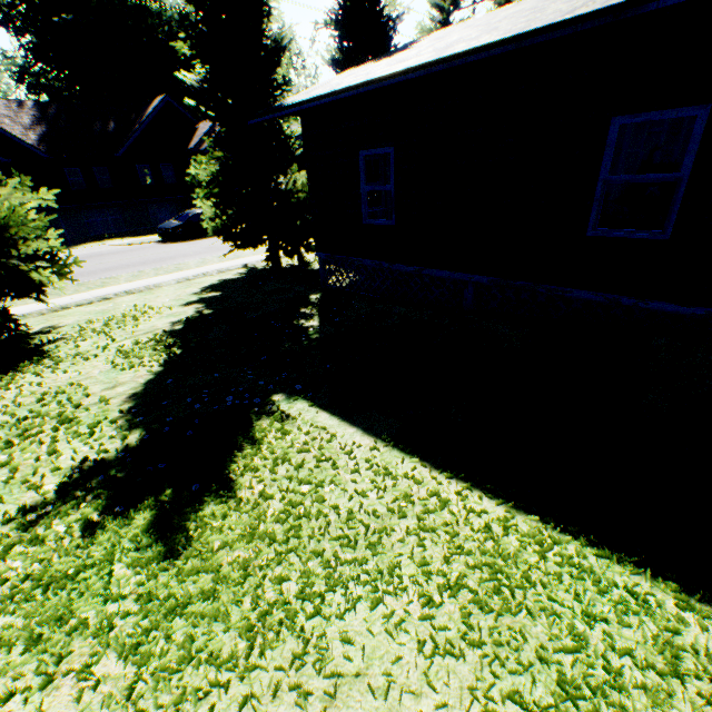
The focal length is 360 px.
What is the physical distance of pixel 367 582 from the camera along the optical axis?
9.73 ft

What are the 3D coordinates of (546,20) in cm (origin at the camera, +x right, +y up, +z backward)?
(238, 419, -445)

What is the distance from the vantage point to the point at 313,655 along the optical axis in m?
2.57

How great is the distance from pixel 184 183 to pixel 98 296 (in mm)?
27669

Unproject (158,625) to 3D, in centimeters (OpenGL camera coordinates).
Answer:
(-155, -212, -280)

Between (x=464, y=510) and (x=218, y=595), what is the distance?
233 centimetres

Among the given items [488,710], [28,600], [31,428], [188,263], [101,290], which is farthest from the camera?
[188,263]

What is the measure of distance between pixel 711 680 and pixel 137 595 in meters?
4.10

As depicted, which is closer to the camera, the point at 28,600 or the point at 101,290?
the point at 28,600

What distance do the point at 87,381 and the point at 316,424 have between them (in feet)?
15.5

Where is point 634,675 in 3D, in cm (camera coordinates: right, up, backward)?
(176, -202, -224)

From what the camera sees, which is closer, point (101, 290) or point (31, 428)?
point (31, 428)

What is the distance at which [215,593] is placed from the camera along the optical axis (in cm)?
292

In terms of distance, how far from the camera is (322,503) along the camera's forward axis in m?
3.70

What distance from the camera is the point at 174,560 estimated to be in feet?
10.7

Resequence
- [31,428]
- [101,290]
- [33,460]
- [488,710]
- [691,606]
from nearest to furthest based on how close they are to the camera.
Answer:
[488,710] → [691,606] → [33,460] → [31,428] → [101,290]

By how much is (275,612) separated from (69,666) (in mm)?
1470

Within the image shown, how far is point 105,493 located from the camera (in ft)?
13.4

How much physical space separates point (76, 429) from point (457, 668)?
555cm

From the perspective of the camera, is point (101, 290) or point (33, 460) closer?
point (33, 460)

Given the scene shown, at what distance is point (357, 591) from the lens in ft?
9.65

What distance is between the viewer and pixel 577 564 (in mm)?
2891

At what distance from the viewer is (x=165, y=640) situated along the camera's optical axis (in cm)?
270
